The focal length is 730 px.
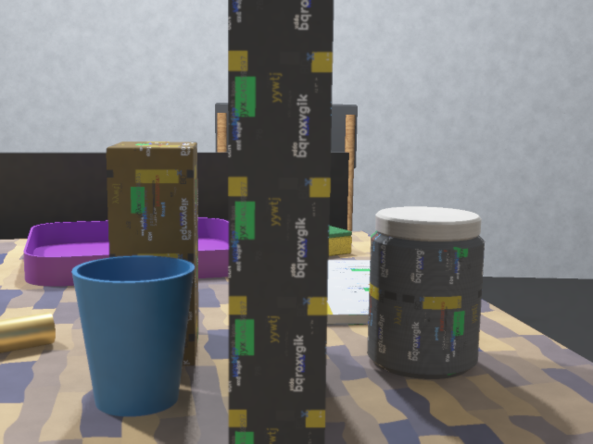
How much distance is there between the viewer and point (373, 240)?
562mm

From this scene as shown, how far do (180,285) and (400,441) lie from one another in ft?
0.559

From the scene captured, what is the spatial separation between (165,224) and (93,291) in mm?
106

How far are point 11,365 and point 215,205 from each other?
723 mm

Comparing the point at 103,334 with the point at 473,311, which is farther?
the point at 473,311

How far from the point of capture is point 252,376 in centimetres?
39.5

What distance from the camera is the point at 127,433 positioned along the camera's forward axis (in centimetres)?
45.4

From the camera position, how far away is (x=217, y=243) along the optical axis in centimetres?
105.2

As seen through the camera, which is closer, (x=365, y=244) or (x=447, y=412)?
(x=447, y=412)

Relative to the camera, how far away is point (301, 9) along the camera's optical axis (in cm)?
36.5

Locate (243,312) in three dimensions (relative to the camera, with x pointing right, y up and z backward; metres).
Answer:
(-0.029, -0.048, -0.390)

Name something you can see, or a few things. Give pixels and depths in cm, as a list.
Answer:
- jar (425, 291): 53.4 cm
- cup (134, 330): 46.1 cm

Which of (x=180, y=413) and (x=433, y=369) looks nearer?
(x=180, y=413)

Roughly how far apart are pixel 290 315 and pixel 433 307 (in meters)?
0.179

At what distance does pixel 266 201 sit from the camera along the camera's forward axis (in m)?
0.380

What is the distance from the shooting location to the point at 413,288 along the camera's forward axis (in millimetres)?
536

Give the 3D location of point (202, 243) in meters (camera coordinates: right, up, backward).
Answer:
(-0.136, -0.032, -1.050)

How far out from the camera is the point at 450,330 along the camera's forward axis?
1.771 feet
